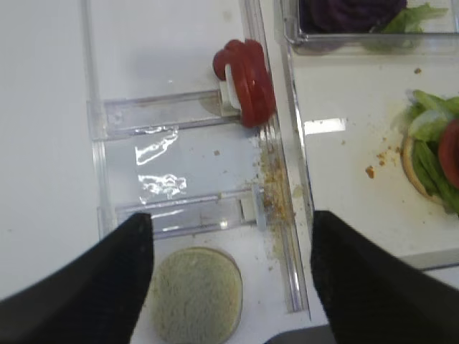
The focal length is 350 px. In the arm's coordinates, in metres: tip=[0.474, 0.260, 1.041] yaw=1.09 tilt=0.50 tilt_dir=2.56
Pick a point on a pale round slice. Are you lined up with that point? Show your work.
Pale round slice: pixel (195, 294)
Where the gripper would land: (217, 213)
Offset right in the image ≈ -0.021 m
Offset up in the image ≈ -0.072 m
Image right, in the arm's axes = (cos(yaw), sin(yaw)) = (cos(1.09), sin(1.09)) = (0.462, 0.887)
Image up, in the arm's axes = (-sin(yaw), cos(yaw)) = (-0.887, 0.462)
Move = offset right × image right + offset up × image up = -0.021 × (0.462, 0.887) + (-0.072) × (-0.887, 0.462) = (0.054, -0.052) m
Goal = tip + move = (0.474, 0.260) + (0.054, -0.052) = (0.528, 0.208) m
Distance to move = √(0.054² + (-0.052)²) = 0.075 m
Lined up (within 0.02 m)? 0.075 ≥ 0.02, so no
